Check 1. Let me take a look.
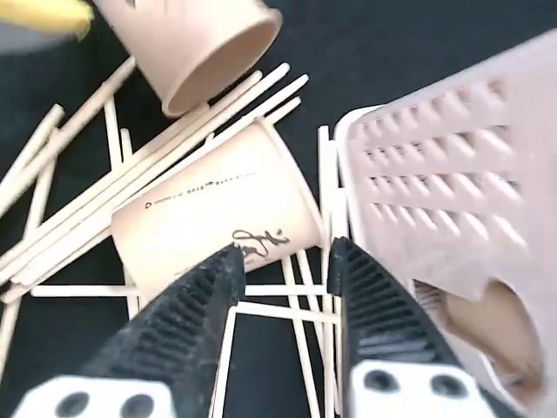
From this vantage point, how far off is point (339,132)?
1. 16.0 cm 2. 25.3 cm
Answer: 2
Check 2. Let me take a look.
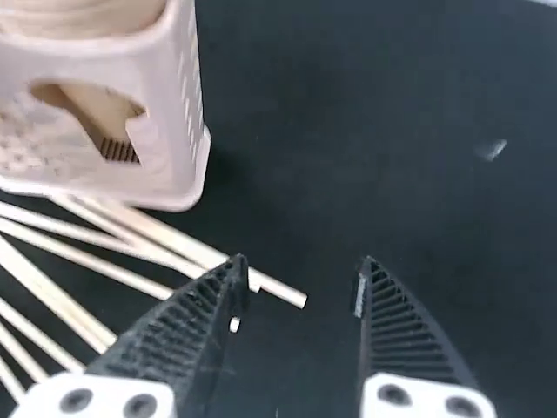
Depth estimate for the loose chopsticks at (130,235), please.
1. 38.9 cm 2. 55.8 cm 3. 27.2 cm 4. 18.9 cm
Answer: 3
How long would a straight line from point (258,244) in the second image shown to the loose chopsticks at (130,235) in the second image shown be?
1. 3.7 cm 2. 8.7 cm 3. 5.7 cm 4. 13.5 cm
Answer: 2
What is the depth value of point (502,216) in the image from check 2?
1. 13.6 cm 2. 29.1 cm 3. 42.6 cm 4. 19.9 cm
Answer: 2
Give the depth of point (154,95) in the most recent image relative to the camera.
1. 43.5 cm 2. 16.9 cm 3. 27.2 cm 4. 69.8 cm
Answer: 2
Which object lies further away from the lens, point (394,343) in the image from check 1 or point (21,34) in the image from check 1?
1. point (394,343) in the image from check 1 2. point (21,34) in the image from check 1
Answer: 2
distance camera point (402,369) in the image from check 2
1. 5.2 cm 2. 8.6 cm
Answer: 2
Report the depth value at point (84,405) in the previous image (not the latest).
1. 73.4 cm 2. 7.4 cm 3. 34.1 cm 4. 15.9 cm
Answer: 2
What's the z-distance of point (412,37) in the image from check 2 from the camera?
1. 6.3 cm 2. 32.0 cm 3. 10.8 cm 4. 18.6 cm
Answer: 2
